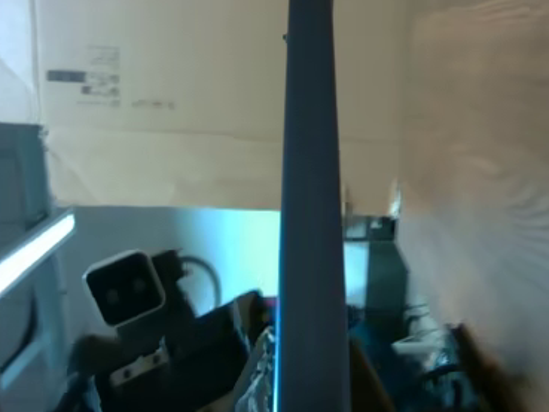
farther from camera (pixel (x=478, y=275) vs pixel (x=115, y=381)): Pixel (x=478, y=275)
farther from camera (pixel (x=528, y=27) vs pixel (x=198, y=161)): Pixel (x=198, y=161)
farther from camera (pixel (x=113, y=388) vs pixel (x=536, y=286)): Pixel (x=536, y=286)
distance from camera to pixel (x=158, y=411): 0.323 m
